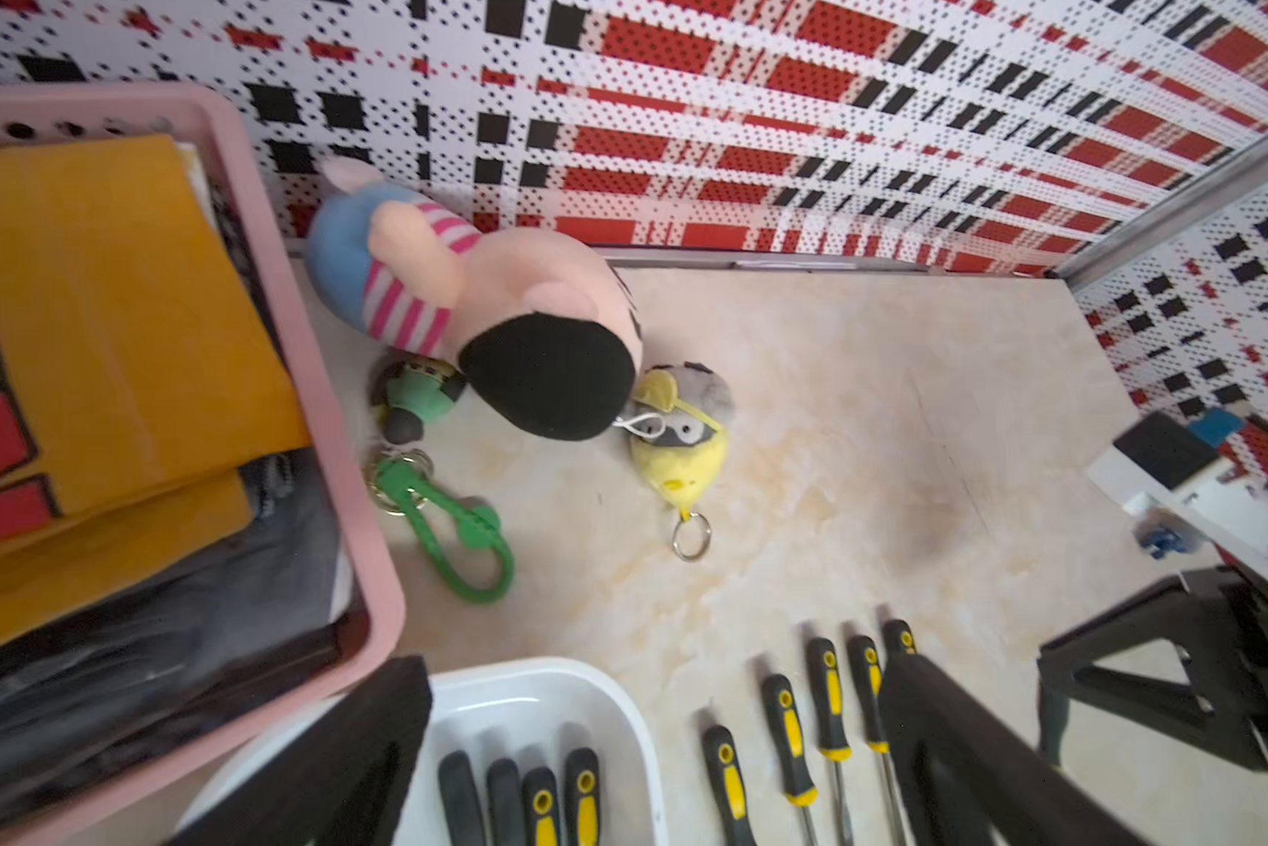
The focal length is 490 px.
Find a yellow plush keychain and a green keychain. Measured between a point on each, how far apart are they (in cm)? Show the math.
Yellow plush keychain: at (681, 397), depth ≈ 29.3 cm
Green keychain: at (400, 483), depth ≈ 25.9 cm
Gap in the image plane ≈ 15.6 cm
Depth gap = 29.3 − 25.9 = 3.4 cm
Total distance = √(gap in the image plane² + depth gap²) = √(15.6² + 3.4²) = 16.0 cm
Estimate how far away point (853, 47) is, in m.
0.317
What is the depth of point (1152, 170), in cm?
52.3
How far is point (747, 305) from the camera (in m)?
0.418
